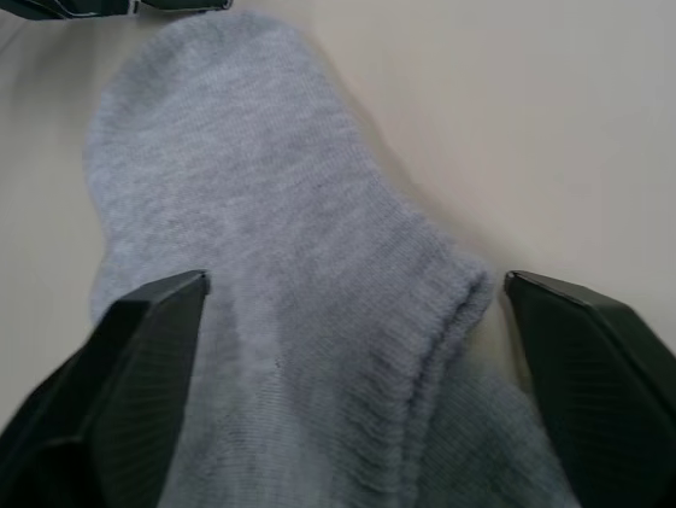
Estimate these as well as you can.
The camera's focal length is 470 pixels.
The estimated depth of the point at (195, 479) from the camera is 4 inches.
Between the point at (110, 210) and the point at (258, 258), the lens is nearest to the point at (258, 258).
The 3D distance between the point at (110, 210) and the point at (195, 479) comes to 3 inches.
